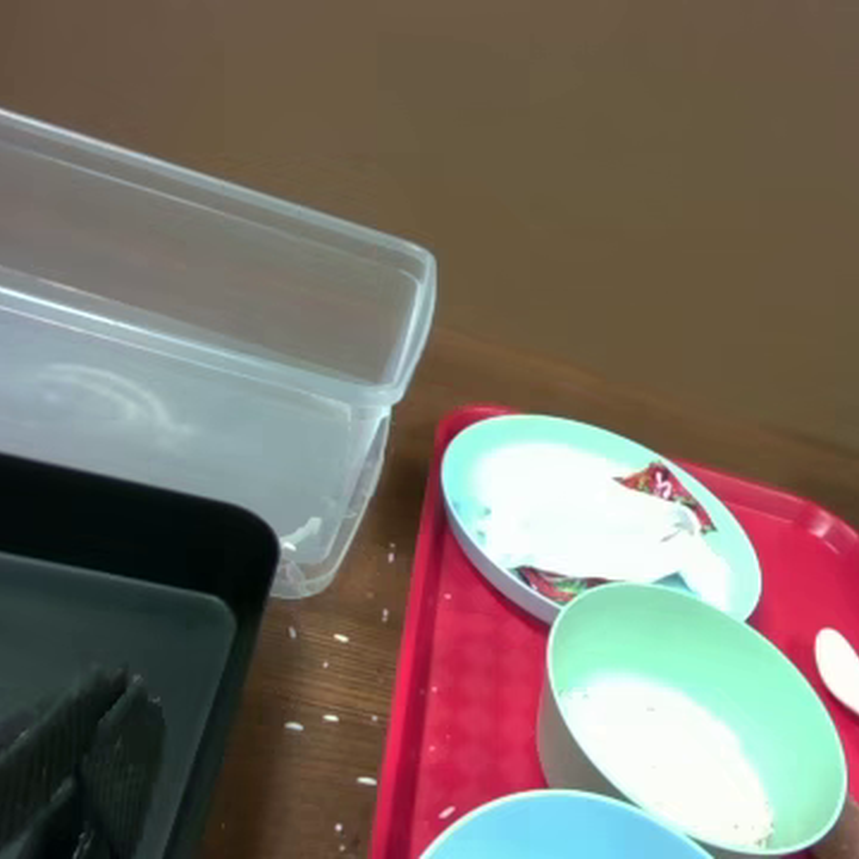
How far does the pale green bowl at column 638, row 631 sit from the gripper fingertips?
[A] 24.7 centimetres
[B] 44.4 centimetres
[A] 24.7 centimetres
